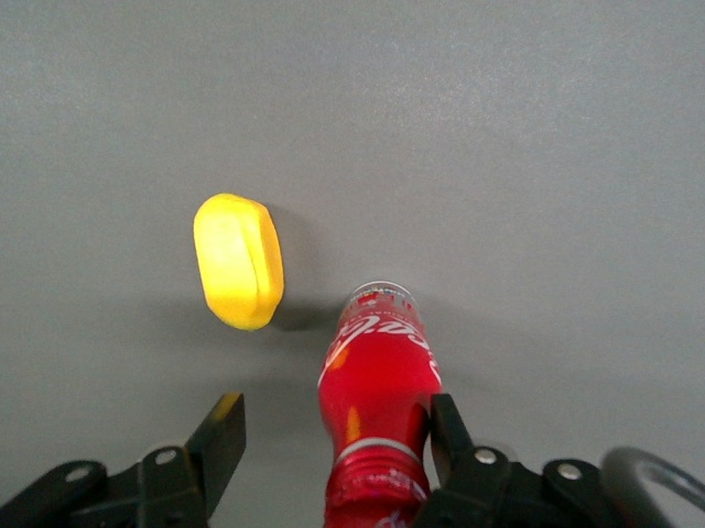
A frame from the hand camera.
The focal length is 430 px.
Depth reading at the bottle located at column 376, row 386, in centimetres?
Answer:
approximately 14 centimetres
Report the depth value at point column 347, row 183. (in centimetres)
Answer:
approximately 26 centimetres
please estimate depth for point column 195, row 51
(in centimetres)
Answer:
approximately 25 centimetres
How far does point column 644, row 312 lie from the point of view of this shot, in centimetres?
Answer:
approximately 27 centimetres
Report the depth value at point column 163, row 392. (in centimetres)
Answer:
approximately 29 centimetres
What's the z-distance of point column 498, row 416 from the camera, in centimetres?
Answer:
approximately 29 centimetres
